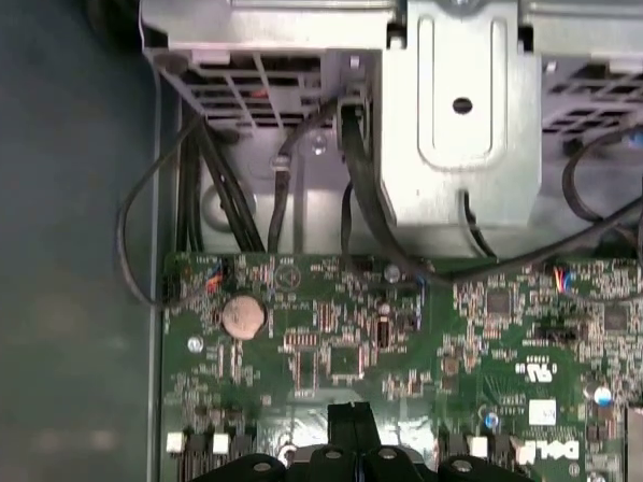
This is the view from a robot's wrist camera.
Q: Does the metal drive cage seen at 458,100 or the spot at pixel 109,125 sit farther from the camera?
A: the spot at pixel 109,125
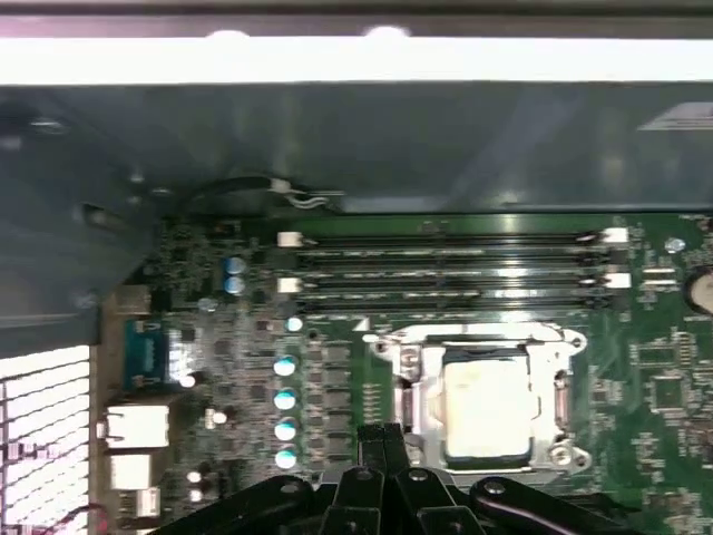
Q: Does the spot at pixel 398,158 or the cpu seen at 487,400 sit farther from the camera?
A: the cpu seen at 487,400
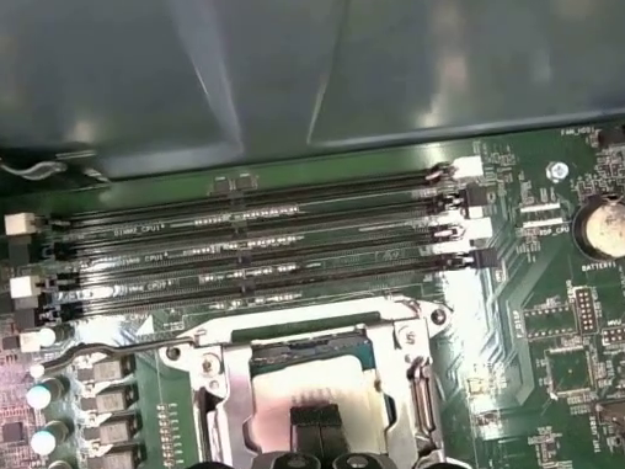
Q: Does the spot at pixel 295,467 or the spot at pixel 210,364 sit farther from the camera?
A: the spot at pixel 210,364
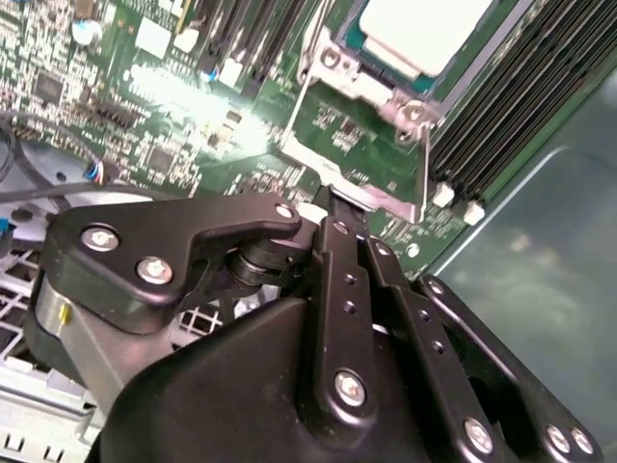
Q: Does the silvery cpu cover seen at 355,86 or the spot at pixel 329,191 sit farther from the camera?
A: the silvery cpu cover seen at 355,86
